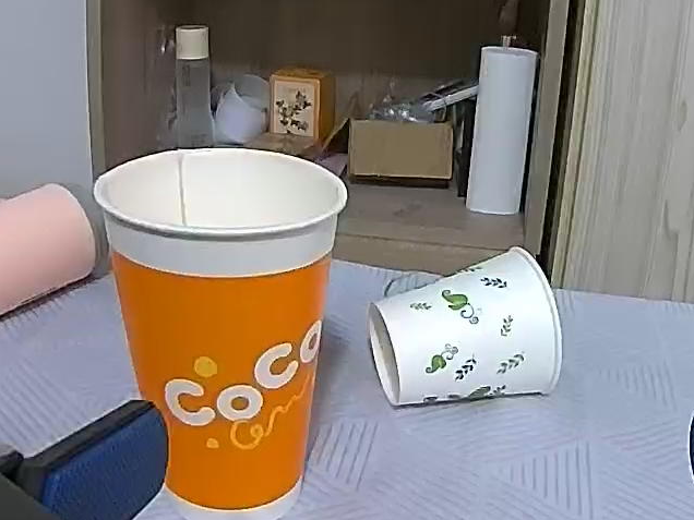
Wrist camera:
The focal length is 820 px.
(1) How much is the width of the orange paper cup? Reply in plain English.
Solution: Around 2.8 inches, I'd say.
